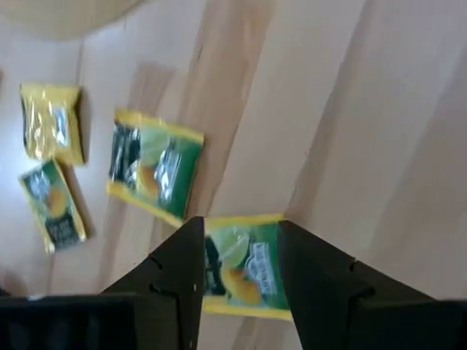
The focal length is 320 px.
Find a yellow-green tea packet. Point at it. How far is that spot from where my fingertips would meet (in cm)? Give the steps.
Where the fingertips would meet: pixel (245, 233), depth ≈ 11.0 cm
Yellow-green tea packet: pixel (43, 181), depth ≈ 28.9 cm
Ahead = object depth - fingertip depth = 28.9 - 11.0 = 17.9 cm
Right of the fingertips ≈ -16.9 cm
Down from the fingertips ≈ -1.6 cm
Straight-line distance = sqrt(ahead^2 + right^2 + down^2) = sqrt(17.9^2 + (-16.9)^2 + (-1.6)^2) = 24.7 cm
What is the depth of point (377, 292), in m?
0.060
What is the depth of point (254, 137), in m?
0.193
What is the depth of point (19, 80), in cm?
28.5
